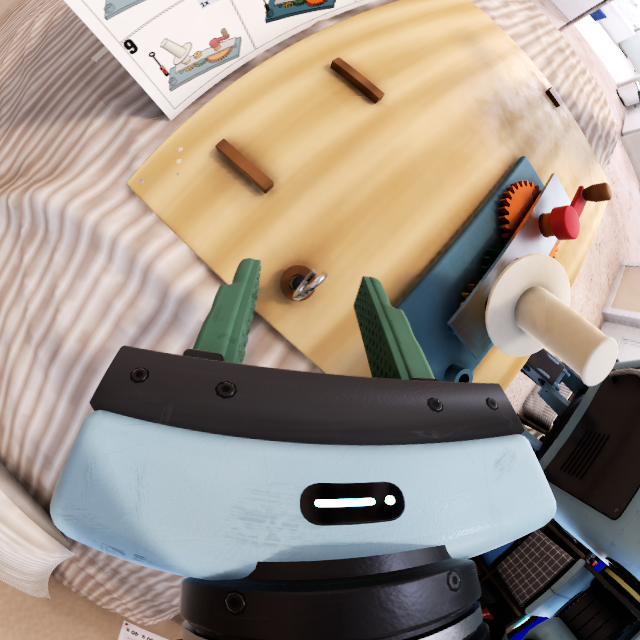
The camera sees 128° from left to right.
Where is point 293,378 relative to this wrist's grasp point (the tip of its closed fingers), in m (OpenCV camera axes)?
(-0.001, 0.033, -0.086)

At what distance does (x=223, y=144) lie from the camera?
0.632ft

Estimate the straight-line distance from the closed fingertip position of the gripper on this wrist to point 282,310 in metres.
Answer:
0.086

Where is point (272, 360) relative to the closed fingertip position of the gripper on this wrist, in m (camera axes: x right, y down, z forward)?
(-0.033, 0.052, 0.079)

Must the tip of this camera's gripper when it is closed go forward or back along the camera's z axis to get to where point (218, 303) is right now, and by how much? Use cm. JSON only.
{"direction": "back", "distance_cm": 4.8}

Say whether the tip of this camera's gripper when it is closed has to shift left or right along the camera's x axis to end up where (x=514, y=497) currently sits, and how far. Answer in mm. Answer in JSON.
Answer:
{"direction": "right", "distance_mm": 49}

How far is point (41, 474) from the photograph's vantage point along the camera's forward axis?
0.698 feet

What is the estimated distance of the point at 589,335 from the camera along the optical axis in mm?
107

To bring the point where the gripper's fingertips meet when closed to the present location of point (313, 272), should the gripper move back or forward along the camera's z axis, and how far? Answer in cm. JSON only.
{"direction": "back", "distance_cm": 2.3}

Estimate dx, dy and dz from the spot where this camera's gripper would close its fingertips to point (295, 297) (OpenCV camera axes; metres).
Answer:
(-0.005, 0.010, -0.030)

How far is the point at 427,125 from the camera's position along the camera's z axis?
0.225 meters

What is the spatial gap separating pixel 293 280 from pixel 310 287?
2.89 inches

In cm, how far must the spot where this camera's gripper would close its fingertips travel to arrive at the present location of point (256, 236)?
9.6

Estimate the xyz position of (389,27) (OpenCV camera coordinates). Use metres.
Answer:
(0.080, -0.336, 0.198)

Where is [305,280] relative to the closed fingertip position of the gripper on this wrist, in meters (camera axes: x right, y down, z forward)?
(-0.001, 0.001, -0.020)

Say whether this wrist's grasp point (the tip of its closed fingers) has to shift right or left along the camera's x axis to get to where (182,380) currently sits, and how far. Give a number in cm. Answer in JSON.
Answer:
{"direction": "left", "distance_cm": 2.5}

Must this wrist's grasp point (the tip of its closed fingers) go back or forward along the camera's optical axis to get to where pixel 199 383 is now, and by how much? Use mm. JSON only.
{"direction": "back", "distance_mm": 94}

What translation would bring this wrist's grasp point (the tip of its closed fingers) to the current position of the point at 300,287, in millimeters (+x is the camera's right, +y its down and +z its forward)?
(-3, 4, -21)
